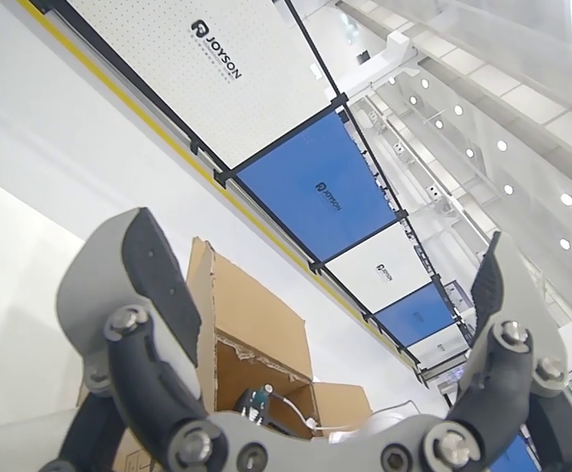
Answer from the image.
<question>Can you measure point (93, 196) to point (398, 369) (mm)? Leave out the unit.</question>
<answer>4741</answer>
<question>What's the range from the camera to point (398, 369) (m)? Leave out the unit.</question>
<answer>4.965</answer>
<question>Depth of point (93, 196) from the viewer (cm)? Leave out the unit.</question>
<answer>153.0</answer>
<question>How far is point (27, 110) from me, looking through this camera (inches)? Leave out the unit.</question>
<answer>56.8</answer>
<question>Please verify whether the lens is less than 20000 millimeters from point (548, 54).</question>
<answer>yes</answer>
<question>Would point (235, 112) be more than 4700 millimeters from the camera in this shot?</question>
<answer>no</answer>
